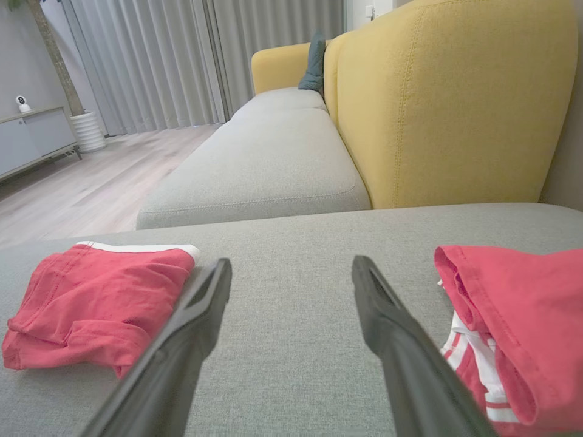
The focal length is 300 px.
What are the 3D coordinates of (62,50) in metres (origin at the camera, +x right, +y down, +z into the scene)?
(-2.456, -1.810, 3.205)

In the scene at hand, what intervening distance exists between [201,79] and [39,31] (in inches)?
61.85

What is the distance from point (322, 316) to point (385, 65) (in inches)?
19.52

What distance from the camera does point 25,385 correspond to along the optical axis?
250 mm

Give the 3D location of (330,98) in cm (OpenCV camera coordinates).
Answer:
(22.0, -67.9, 174.4)

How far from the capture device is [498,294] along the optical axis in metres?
0.227

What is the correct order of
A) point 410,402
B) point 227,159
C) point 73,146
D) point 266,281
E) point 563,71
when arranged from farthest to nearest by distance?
point 73,146 → point 227,159 → point 563,71 → point 266,281 → point 410,402

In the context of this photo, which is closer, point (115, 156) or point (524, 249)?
point (524, 249)

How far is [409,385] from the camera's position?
6.3 cm

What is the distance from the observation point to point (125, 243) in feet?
1.588

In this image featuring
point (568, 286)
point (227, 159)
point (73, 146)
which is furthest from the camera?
point (73, 146)

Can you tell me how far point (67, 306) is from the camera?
25.9 centimetres

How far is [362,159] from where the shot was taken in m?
0.805

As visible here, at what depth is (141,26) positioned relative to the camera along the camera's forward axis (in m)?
3.378

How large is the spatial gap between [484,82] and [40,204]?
7.772ft

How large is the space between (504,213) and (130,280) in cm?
49.9

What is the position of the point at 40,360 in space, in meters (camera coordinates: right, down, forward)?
(-0.216, 0.122, 0.238)

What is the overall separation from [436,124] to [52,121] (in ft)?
10.475

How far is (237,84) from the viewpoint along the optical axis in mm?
3631

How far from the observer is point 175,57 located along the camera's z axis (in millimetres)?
3508

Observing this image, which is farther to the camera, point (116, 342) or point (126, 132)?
point (126, 132)

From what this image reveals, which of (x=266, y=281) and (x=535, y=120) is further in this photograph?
(x=535, y=120)

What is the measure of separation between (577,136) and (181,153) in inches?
101.51
